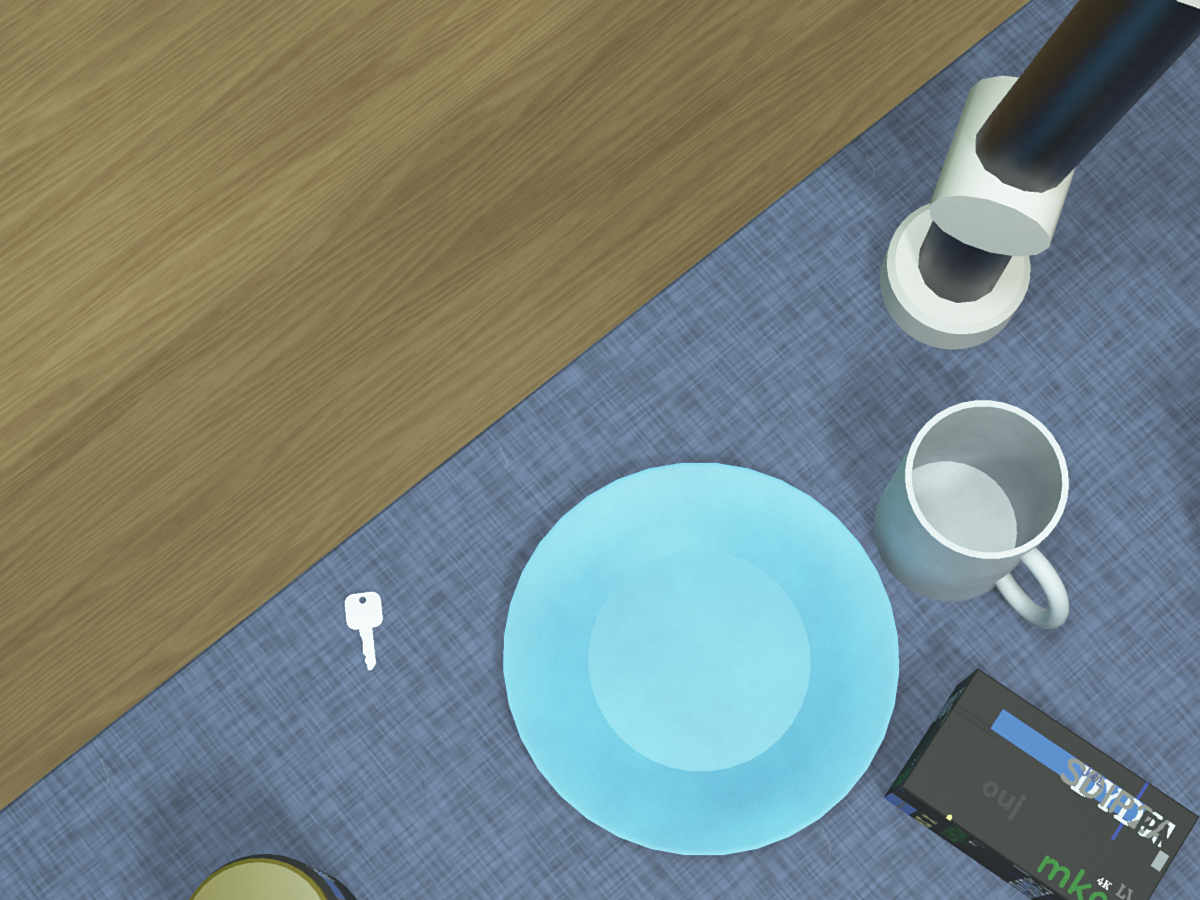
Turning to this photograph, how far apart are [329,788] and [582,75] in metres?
1.02

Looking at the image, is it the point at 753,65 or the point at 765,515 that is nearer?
the point at 765,515

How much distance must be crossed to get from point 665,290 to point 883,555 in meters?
0.19

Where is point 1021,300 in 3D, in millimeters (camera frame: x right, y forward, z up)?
(225, 1090, 80)

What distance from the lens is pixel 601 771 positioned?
1044 millimetres

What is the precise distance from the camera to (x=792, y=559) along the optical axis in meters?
1.08

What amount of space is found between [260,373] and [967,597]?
3.057 feet

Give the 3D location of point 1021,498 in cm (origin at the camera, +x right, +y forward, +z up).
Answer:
(22.0, 106.7, -2.5)

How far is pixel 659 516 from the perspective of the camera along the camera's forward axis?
107.9 cm

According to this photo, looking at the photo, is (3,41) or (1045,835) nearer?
(1045,835)

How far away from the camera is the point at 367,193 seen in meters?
1.89

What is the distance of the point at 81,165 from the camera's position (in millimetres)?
1896

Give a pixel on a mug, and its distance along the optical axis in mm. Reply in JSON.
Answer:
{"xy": [976, 504], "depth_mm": 1089}

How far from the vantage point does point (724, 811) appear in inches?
40.88

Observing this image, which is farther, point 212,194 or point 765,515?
point 212,194

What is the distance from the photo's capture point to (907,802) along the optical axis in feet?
3.35

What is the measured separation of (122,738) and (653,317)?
0.36 m

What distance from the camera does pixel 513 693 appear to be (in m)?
1.04
